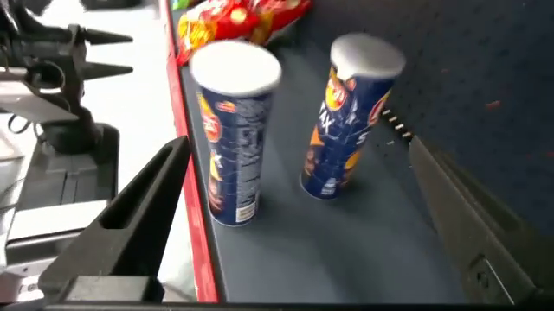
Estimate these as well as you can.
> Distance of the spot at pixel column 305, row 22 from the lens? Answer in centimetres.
64.7 centimetres.
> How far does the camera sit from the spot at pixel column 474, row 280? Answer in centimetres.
7.9 centimetres.
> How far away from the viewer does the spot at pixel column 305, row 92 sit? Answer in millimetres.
565 millimetres.
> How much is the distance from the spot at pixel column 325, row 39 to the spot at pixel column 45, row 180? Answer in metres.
0.604 metres.
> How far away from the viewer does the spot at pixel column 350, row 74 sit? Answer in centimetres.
25.5 centimetres.
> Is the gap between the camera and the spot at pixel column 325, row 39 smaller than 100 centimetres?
Yes.
